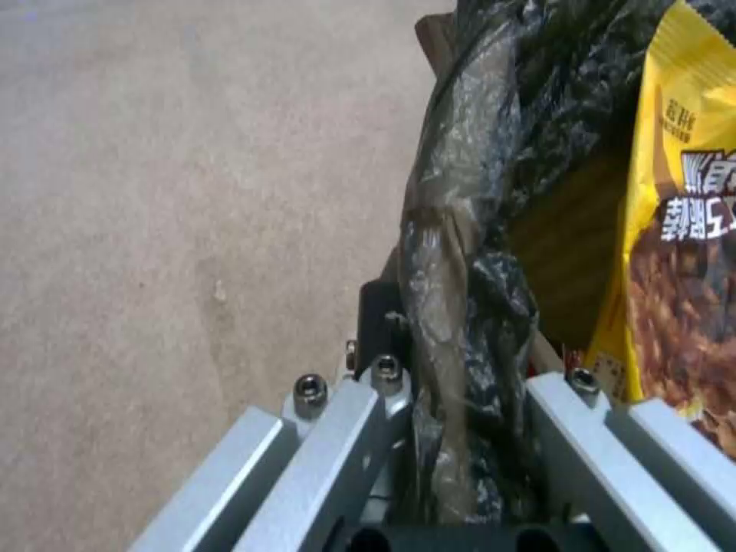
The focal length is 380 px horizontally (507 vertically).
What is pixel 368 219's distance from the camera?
575mm

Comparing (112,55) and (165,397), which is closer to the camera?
(165,397)

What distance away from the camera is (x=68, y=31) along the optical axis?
2.897 feet

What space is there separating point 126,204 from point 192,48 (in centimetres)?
44.2

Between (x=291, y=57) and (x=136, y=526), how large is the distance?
30.25 inches

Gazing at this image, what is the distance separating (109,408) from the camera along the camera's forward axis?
15.75 inches

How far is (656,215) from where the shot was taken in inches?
4.78

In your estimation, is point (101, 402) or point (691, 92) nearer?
point (691, 92)

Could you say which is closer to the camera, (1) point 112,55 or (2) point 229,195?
(2) point 229,195

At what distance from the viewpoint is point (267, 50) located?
890 mm

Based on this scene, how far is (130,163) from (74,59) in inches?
14.70

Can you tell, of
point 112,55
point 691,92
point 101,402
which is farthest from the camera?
point 112,55

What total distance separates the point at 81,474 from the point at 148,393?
77 millimetres

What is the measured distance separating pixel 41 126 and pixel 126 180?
8.98 inches

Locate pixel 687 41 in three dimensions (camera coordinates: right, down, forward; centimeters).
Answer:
(10.5, -5.9, 12.2)

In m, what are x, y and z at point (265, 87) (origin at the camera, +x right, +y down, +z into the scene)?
(-0.208, -0.302, 0.786)

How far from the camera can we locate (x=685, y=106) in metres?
0.122

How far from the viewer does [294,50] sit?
892 millimetres

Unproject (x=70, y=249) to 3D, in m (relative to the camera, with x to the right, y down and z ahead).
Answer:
(-0.407, -0.033, 0.519)

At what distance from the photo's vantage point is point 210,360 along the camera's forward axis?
0.435 metres

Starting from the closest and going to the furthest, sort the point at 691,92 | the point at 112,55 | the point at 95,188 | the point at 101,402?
the point at 691,92, the point at 101,402, the point at 95,188, the point at 112,55

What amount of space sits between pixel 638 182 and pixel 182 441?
1.337ft

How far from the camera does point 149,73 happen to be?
800mm
